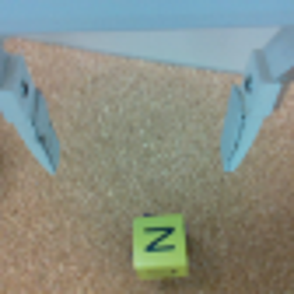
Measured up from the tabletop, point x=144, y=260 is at 6.7 centimeters.
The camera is 31.5 centimeters above the tabletop.
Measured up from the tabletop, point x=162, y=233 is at 6.7 centimeters.
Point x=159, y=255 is 6.7 centimeters above the tabletop.
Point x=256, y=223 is 0.0 centimeters above the tabletop.
